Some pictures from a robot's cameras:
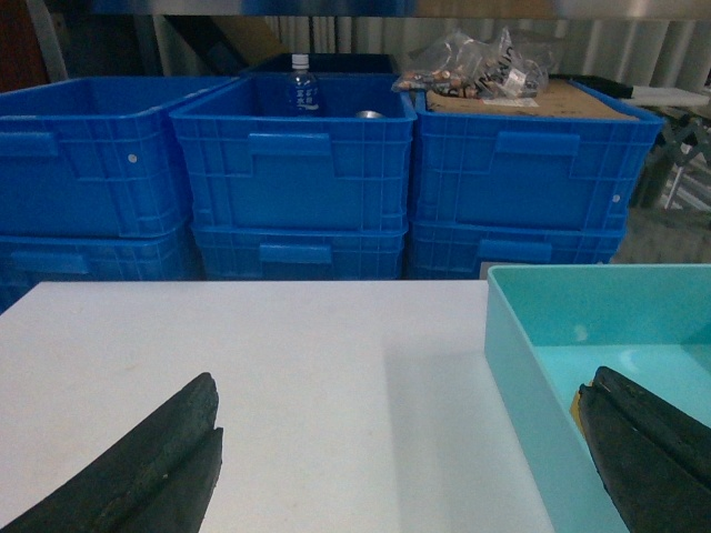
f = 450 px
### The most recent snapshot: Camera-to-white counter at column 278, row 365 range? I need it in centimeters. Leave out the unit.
47.4

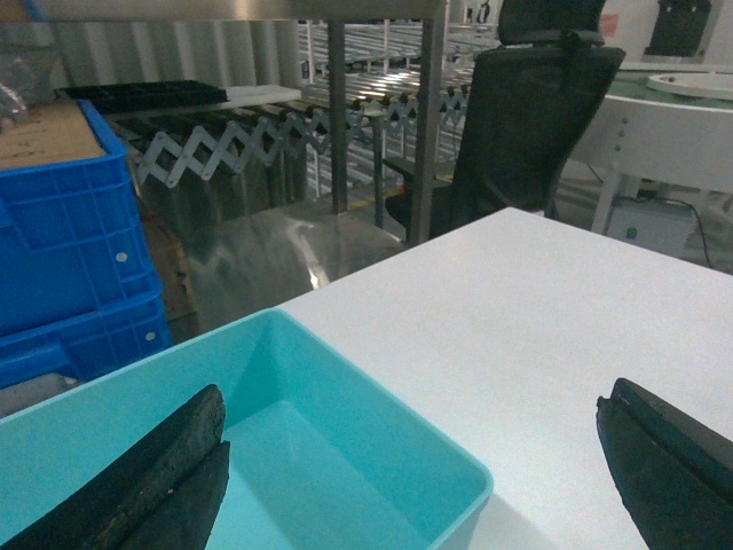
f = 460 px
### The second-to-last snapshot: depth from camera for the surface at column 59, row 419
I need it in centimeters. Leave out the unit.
41.0

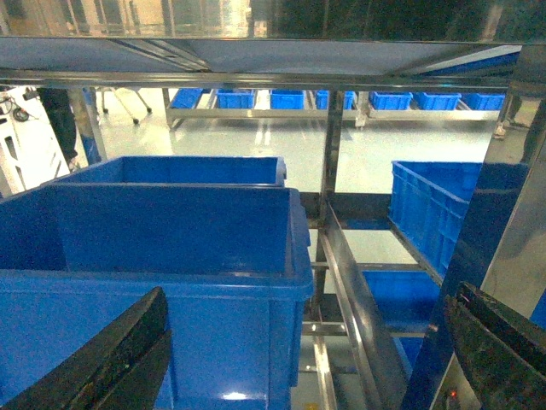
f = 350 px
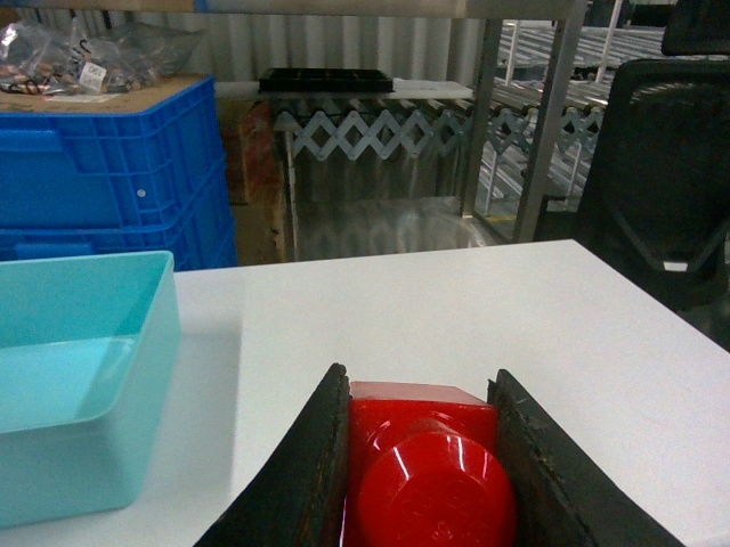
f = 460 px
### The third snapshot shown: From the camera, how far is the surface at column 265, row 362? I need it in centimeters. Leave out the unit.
35.3

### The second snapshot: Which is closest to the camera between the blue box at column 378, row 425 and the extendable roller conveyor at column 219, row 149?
blue box

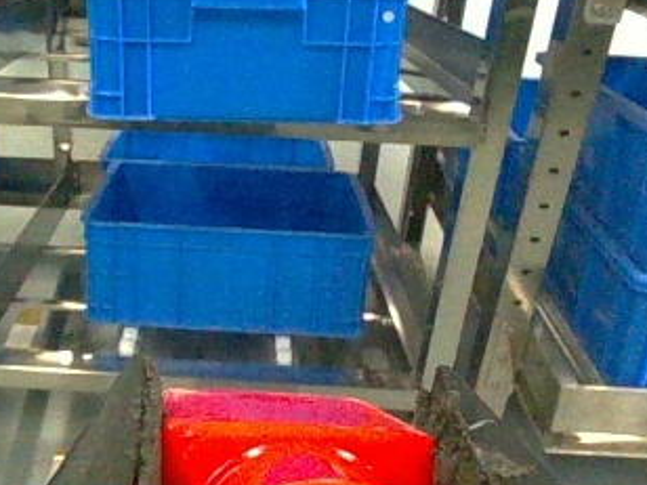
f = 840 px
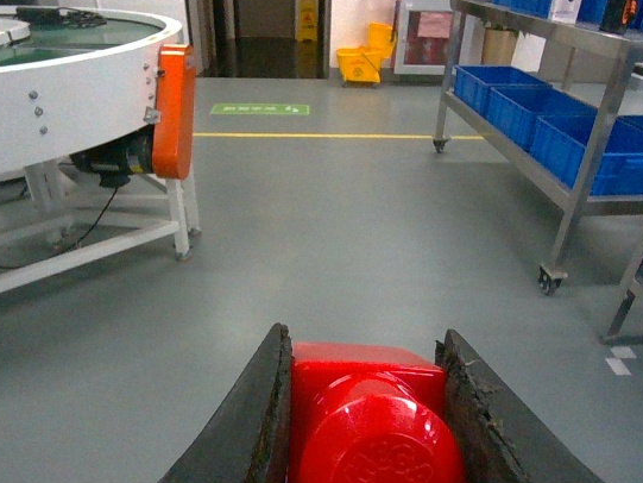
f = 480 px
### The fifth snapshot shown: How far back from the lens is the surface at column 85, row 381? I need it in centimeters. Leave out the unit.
115.9

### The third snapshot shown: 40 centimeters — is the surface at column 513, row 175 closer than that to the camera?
Yes

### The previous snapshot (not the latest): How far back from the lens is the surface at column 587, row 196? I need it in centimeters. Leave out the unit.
119.2

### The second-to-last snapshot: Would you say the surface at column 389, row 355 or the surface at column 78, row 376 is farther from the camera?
surface at column 389, row 355

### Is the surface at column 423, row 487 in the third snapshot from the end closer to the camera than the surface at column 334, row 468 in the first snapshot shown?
Yes

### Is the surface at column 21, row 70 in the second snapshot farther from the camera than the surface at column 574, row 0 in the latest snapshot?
No

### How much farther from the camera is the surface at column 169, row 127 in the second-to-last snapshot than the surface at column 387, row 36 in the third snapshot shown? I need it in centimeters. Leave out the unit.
73.8

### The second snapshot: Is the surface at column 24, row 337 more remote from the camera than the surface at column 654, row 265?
No

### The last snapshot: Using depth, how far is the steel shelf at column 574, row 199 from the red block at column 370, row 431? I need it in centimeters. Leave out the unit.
179.0

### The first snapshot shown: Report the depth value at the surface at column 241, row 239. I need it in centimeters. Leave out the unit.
64.6

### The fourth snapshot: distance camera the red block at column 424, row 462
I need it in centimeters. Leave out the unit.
7.2

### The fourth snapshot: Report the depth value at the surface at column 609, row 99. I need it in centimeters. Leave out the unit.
98.9

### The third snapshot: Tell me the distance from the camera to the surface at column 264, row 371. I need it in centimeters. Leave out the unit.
36.0

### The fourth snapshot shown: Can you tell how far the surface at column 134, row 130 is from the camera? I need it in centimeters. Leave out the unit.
59.5

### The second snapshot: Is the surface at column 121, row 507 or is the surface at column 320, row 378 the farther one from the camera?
surface at column 320, row 378

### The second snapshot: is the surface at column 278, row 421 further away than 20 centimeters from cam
Yes

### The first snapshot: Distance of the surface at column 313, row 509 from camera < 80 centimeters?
Yes

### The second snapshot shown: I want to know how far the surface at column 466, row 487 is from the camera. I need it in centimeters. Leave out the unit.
26.9

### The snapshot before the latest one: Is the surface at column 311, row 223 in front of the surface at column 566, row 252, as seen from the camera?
No

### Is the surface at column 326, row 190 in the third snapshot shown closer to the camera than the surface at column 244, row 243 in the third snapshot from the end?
Yes

